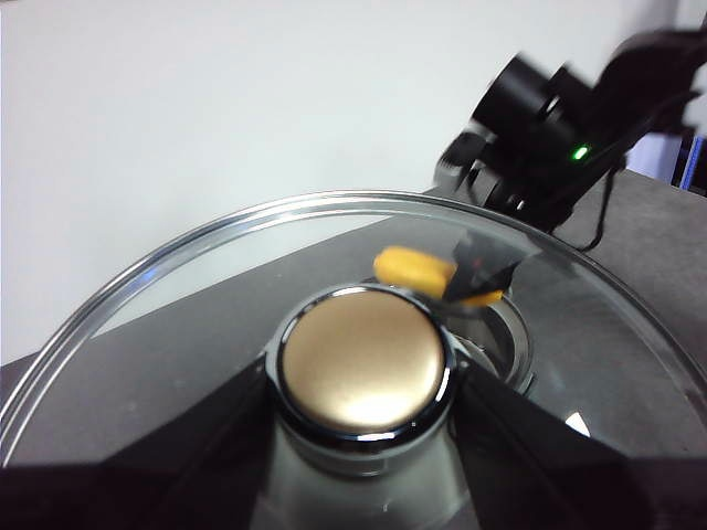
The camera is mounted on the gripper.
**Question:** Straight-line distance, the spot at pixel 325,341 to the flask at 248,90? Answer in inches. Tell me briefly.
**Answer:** I don't see a flask.

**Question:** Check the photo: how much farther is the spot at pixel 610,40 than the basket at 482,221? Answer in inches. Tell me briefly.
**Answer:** I can't see the basket here.

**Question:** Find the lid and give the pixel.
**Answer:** 145,288

